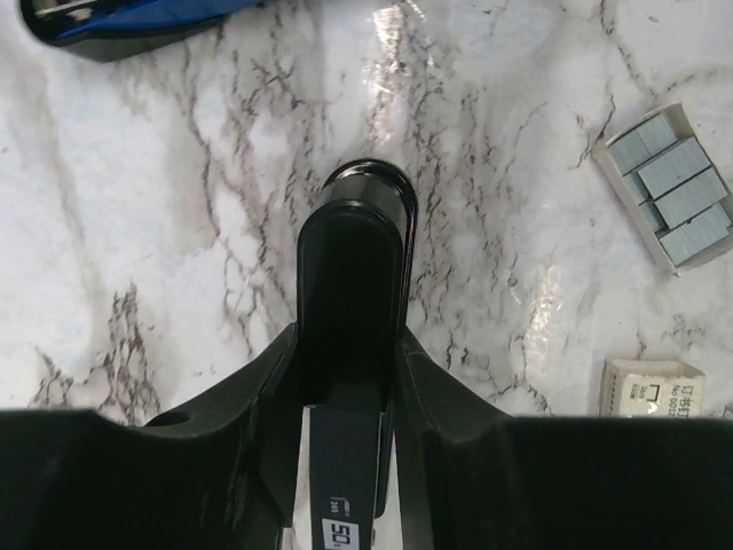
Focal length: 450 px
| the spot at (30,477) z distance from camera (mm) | 31 |
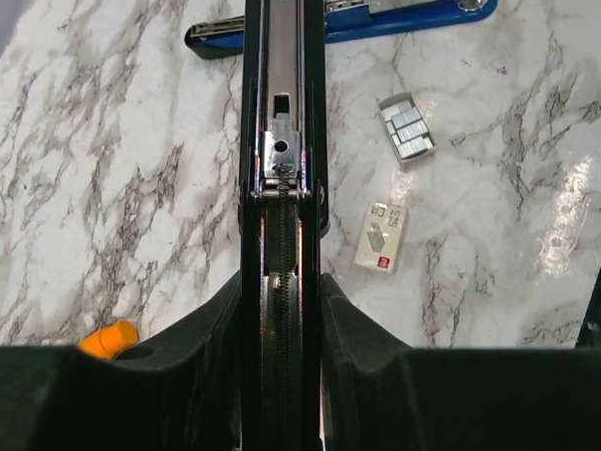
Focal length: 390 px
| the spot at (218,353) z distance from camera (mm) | 79 |
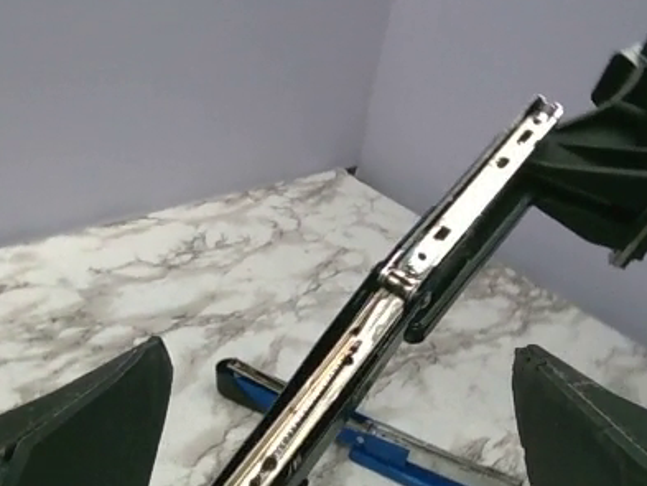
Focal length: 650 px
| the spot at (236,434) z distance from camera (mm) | 538 |
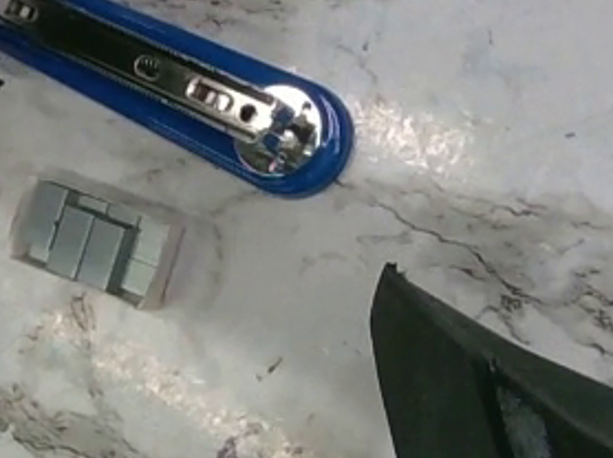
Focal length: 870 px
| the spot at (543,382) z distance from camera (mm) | 103 |
